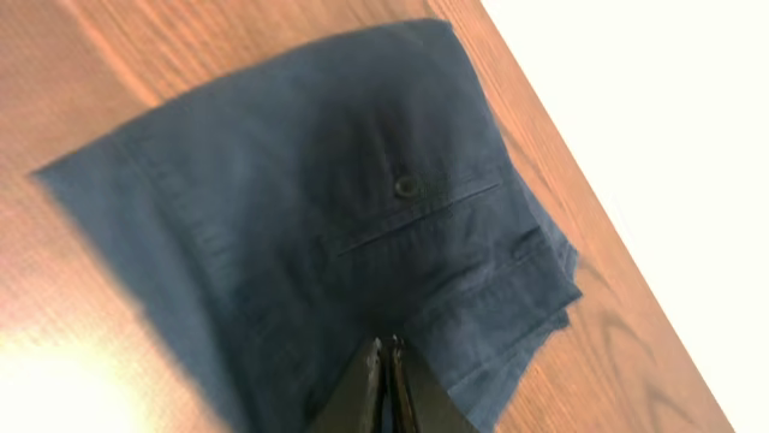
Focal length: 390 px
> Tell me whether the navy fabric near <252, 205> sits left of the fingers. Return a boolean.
True
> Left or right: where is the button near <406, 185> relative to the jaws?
Right
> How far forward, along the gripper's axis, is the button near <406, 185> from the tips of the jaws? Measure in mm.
154 millimetres
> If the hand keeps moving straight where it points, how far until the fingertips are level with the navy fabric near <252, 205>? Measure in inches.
4.9 inches
